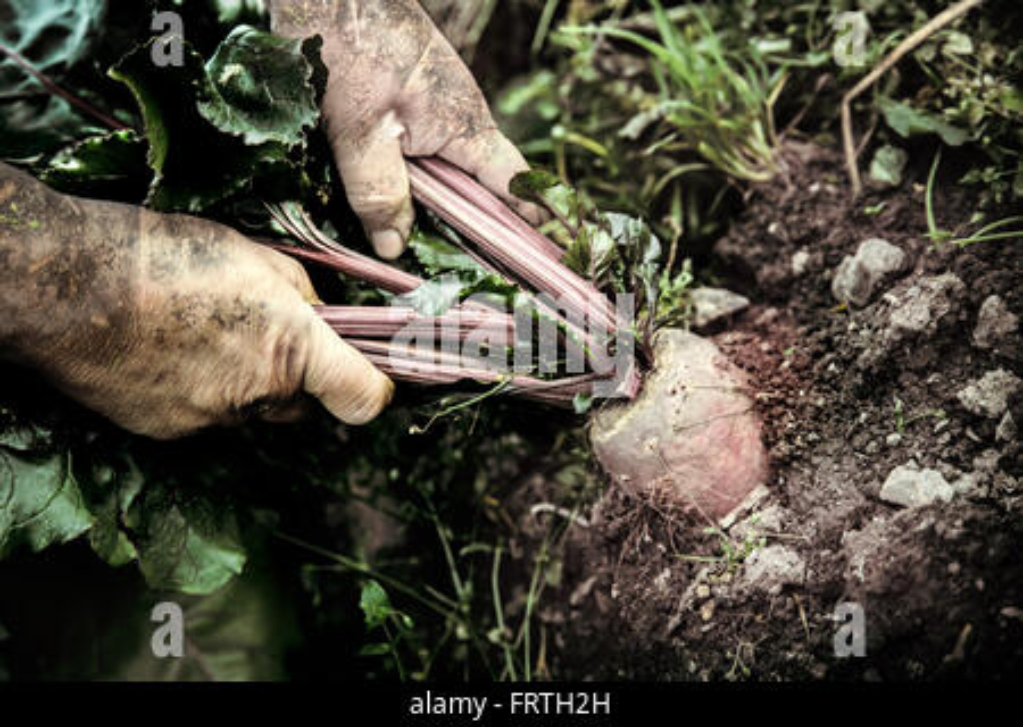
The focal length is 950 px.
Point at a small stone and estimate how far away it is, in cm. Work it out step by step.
Location: (915, 487)
Opposite edges: (883, 487), (953, 489)
Apparent size = √((953 − 883)² + (489 − 487)²) = 70 px
Physical size ≈ 2.9 cm
Distance = focal length × physical size / apparent size = 950 × 2.9 / 70 = 39.4 cm
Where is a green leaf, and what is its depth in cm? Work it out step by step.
Location: (194, 139)
Opposite edges: (121, 60), (280, 194)
Apparent size = √((280 − 121)² + (194 − 60)²) = 208 px
Physical size ≈ 8.9 cm
Distance = focal length × physical size / apparent size = 950 × 8.9 / 208 = 40.6 cm
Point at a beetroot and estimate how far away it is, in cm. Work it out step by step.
Location: (626, 432)
Opposite edges: (271, 210), (767, 473)
Apparent size = √((767 − 271)² + (473 − 210)²) = 561 px
Physical size ≈ 25.6 cm
Distance = focal length × physical size / apparent size = 950 × 25.6 / 561 = 43.4 cm
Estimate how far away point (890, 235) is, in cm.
46.4
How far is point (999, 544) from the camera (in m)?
0.366
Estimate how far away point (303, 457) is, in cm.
54.6
